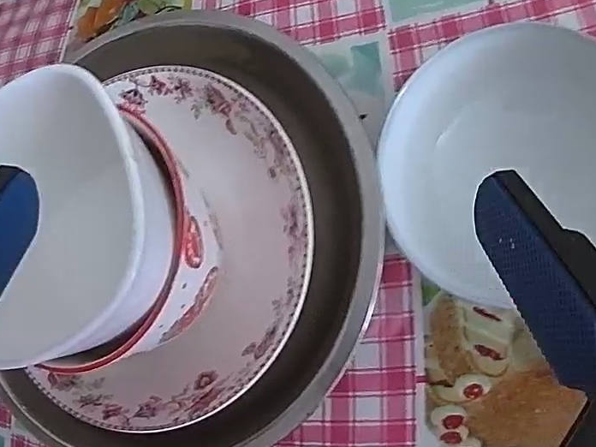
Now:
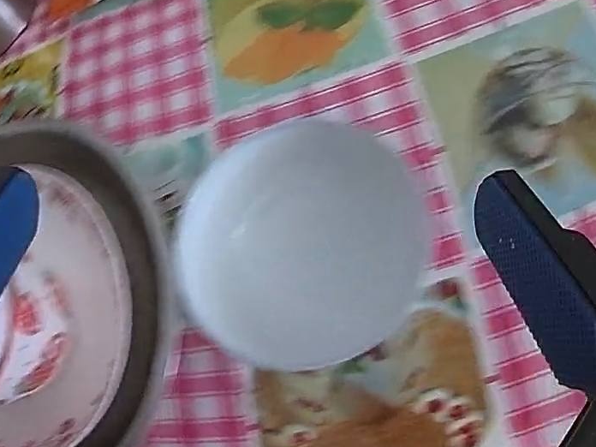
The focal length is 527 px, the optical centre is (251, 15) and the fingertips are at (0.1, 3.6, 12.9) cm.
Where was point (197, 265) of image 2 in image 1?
[399, 180]
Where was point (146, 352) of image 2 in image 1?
[329, 287]
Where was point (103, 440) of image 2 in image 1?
[264, 396]
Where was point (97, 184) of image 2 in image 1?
[265, 88]
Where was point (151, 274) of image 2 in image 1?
[337, 193]
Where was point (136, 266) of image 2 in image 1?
[316, 185]
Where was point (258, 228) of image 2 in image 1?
[464, 140]
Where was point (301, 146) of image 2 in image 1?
[518, 52]
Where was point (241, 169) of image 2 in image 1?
[452, 72]
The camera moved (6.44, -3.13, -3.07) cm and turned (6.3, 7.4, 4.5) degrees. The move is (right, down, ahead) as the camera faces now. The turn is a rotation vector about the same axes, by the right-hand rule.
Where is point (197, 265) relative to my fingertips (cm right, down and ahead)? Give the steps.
In image 1: (399, 180)
Lens distortion: too large to triangulate
Depth ~ 22.4 cm
Right of the camera ~ -2.5 cm
Down from the camera ~ 11.6 cm
Offset = (right, down, depth) - fingertips = (-2.5, 11.6, 22.4) - (0.1, 3.6, 12.9) = (-2.6, 8.0, 9.5) cm
If I closed now, would that point be between the fingertips? no
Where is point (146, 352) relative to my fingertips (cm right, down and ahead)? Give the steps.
In image 1: (329, 287)
Lens distortion: too large to triangulate
Depth ~ 19.7 cm
Right of the camera ~ -4.7 cm
Down from the camera ~ 15.0 cm
Offset = (right, down, depth) - fingertips = (-4.7, 15.0, 19.7) - (0.1, 3.6, 12.9) = (-4.8, 11.4, 6.8) cm
If I closed now, would that point be between the fingertips? no
